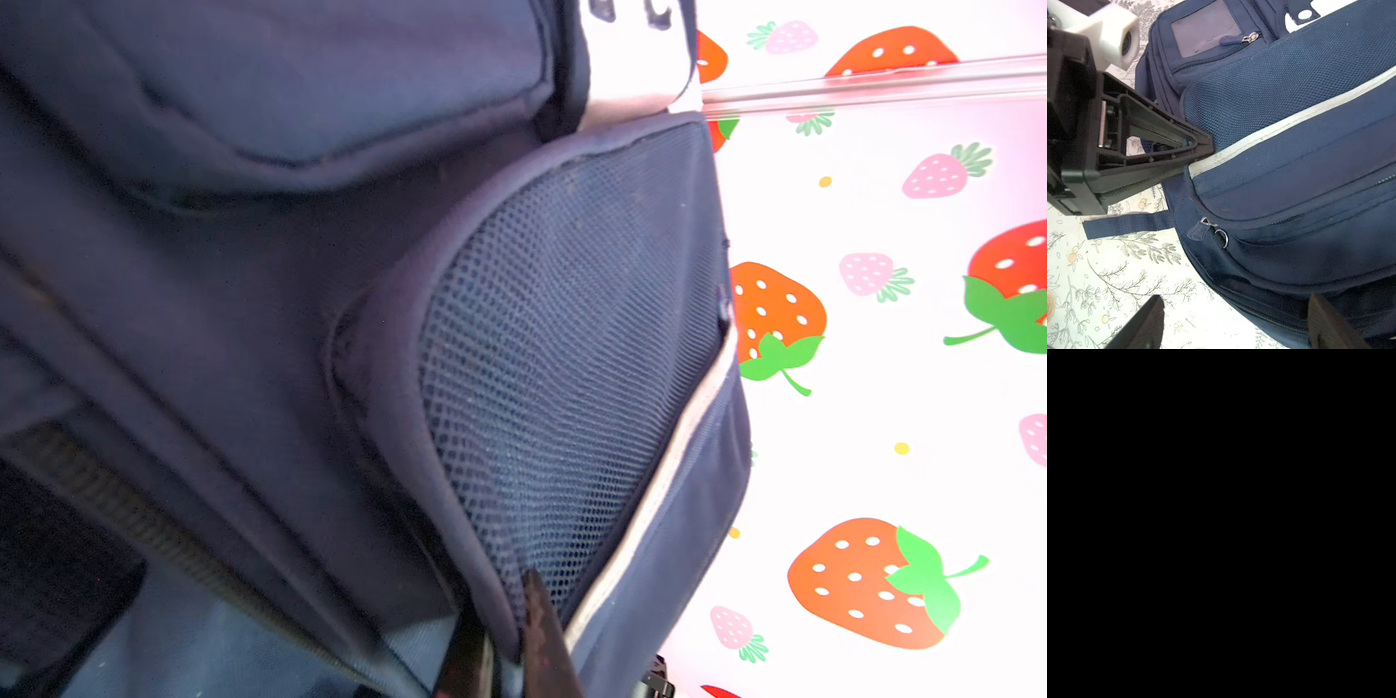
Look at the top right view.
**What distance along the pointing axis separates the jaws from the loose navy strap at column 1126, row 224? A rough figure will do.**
169 millimetres.

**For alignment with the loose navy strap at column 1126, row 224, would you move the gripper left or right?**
Left.

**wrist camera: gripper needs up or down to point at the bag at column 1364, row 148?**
Up.

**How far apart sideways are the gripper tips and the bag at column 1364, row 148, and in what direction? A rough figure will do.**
Right 82 millimetres.

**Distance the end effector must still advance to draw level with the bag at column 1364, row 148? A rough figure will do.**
67 millimetres.

